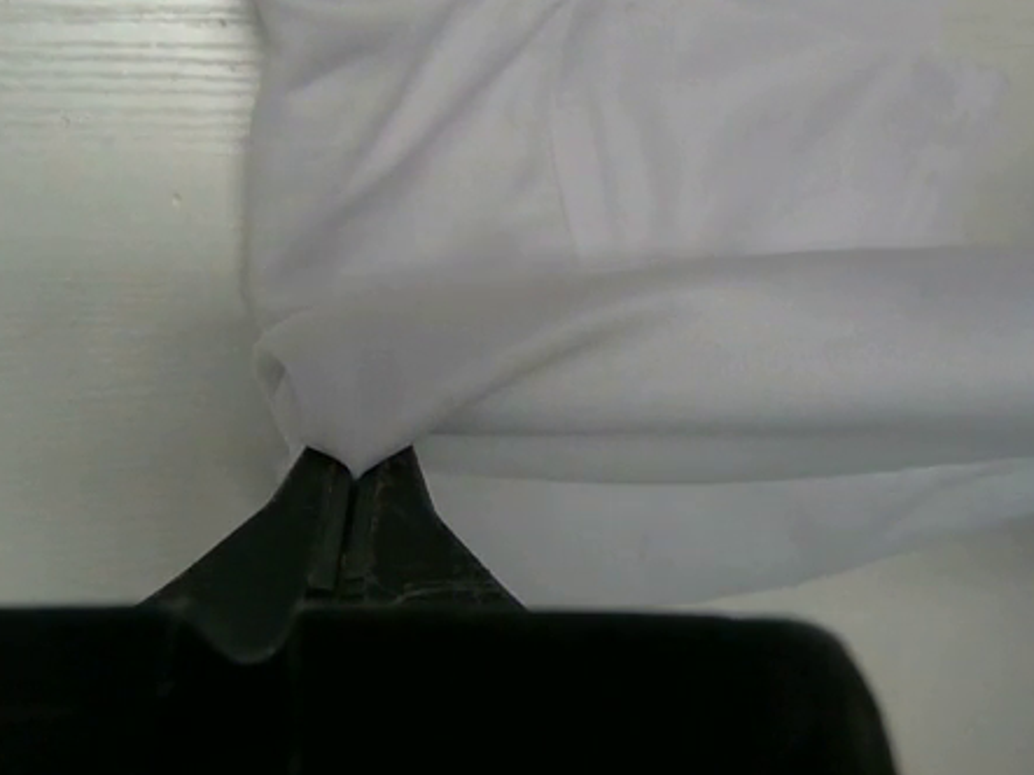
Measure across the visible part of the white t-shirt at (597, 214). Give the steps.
Real size ~ 23.0 cm
Edges: (245, 280), (984, 143)
Size in pixels = sqrt((984 - 245)**2 + (280 - 143)**2) = 752 px
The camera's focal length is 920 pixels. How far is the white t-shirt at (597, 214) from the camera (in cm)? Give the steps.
Depth = focal length * real size / size in pixels = 920 * 23.0 / 752 = 28.1 cm
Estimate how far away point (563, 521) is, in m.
0.251
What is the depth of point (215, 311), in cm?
25.7
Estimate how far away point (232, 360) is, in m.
0.261
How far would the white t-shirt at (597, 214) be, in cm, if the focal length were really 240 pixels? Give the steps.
Depth = focal length * real size / size in pixels = 240 * 23.0 / 752 = 7.3 cm
